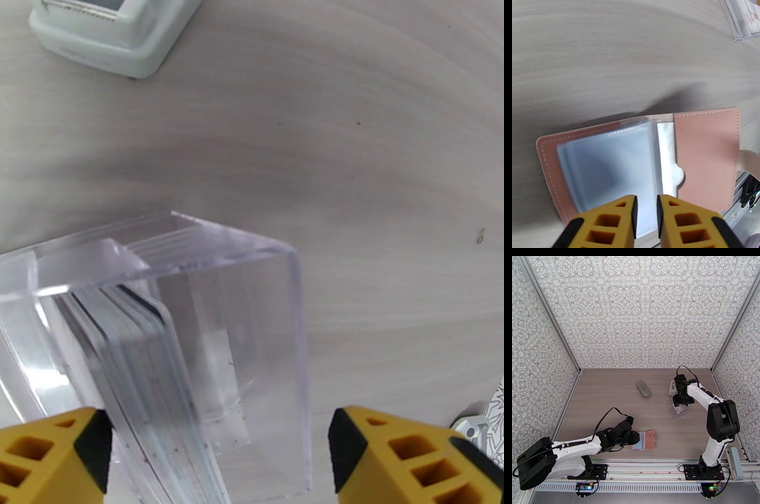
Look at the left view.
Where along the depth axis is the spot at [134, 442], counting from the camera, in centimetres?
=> 8.0 cm or so.
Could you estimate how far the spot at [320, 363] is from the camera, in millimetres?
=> Roughly 170 mm.
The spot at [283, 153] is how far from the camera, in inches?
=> Approximately 5.3 in.
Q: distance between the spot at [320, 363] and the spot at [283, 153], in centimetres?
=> Best guess: 10.4 cm.
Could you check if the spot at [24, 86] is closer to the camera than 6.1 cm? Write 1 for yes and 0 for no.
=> 0
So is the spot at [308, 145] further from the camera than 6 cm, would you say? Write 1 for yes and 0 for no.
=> 1
